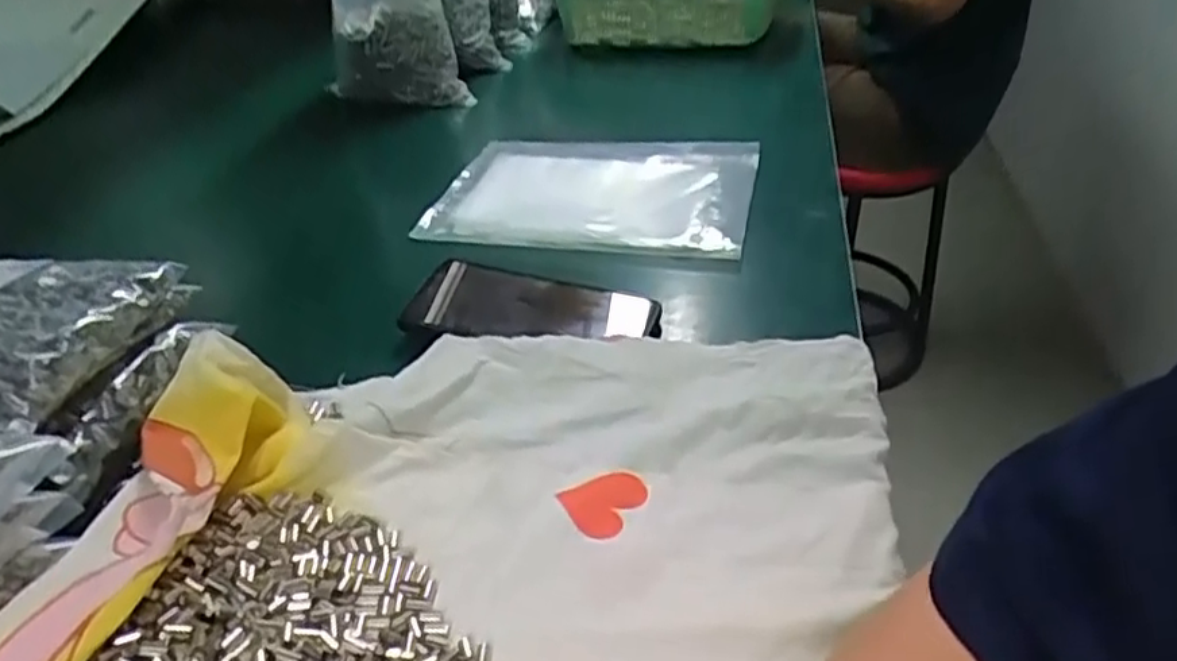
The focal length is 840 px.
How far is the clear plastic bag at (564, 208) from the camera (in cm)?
70.1
